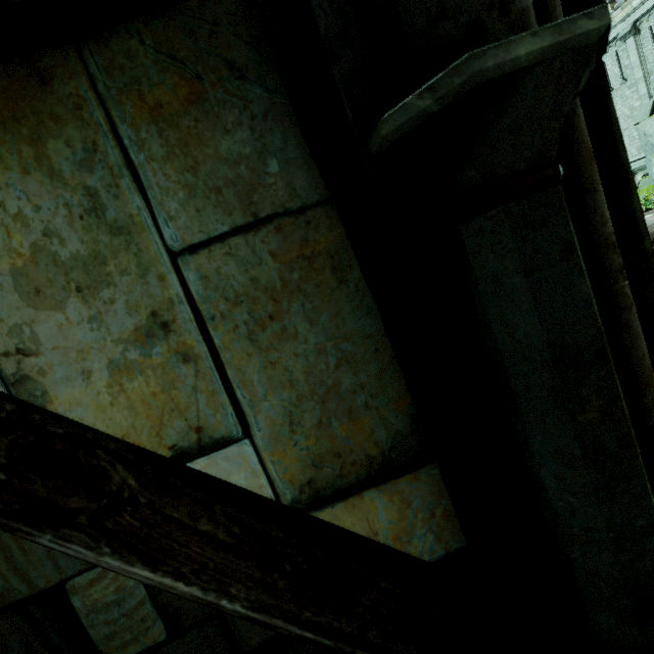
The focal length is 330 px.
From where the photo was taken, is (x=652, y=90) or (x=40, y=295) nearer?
(x=40, y=295)

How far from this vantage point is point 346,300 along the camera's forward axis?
0.73m

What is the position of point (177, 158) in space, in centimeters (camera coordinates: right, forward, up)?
(-31, 67, 35)

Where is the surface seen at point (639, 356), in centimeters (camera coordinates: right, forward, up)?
(62, 65, -6)

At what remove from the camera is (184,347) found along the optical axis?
71cm

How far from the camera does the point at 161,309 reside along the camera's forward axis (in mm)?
694

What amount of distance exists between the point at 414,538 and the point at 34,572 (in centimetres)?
156

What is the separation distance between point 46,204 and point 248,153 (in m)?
0.42

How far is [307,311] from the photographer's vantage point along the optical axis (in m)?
0.73

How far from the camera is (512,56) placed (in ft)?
1.35

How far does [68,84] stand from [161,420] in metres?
0.70

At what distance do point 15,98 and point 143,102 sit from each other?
236 millimetres

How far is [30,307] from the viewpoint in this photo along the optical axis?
2.19 feet

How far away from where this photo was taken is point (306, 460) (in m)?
0.75

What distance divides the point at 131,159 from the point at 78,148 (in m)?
0.10

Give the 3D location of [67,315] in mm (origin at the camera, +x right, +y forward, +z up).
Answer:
(-535, 676, 24)

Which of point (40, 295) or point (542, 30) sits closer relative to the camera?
point (542, 30)

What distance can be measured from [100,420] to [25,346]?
211mm

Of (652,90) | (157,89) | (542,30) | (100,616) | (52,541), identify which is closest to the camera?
(542,30)

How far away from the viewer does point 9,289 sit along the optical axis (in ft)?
2.17

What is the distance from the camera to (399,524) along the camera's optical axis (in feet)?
2.60

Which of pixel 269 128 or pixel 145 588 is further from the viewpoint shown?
pixel 145 588

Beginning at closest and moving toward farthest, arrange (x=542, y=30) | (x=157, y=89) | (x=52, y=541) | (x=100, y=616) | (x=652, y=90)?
1. (x=542, y=30)
2. (x=157, y=89)
3. (x=52, y=541)
4. (x=100, y=616)
5. (x=652, y=90)
